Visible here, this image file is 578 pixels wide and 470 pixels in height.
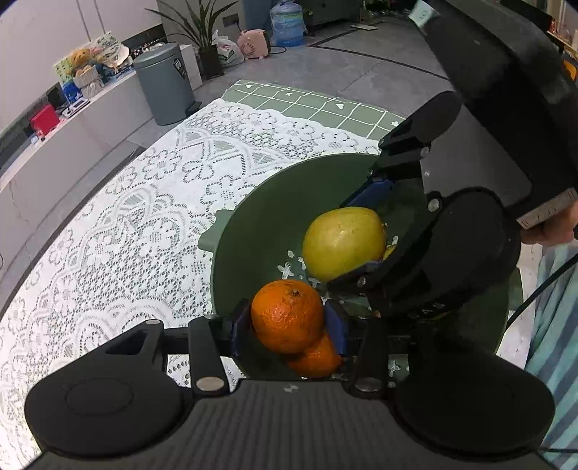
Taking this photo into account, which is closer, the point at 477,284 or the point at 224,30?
the point at 477,284

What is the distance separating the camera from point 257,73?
1.490m

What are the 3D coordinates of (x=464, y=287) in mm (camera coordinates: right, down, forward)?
(69, 18, 90)

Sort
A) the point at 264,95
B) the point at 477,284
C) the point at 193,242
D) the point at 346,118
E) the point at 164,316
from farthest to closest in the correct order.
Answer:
the point at 264,95 > the point at 346,118 > the point at 193,242 > the point at 164,316 > the point at 477,284

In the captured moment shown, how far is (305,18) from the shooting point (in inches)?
69.02

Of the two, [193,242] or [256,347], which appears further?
[193,242]

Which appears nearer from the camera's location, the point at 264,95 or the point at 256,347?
the point at 256,347

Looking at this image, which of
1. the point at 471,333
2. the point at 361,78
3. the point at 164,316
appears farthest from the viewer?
the point at 361,78

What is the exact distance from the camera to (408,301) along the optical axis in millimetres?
116

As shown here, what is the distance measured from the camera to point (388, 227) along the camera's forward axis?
0.792 ft

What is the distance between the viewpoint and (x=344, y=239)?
18.5 centimetres

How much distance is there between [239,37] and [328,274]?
2.077 m

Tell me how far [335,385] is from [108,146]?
1544mm

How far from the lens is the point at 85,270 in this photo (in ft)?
0.866

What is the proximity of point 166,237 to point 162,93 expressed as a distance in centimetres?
118.8

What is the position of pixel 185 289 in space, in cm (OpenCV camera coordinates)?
(-10.1, 4.5, 24.3)

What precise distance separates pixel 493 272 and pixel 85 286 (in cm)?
37.0

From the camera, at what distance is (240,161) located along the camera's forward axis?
1.113 feet

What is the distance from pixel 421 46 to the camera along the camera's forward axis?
1.914 metres

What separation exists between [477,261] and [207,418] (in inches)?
4.01

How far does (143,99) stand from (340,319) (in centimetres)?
156.2

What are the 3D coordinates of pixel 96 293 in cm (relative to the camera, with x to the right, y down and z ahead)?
(-22.2, 5.9, 24.6)

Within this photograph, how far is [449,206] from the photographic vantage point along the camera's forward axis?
109mm
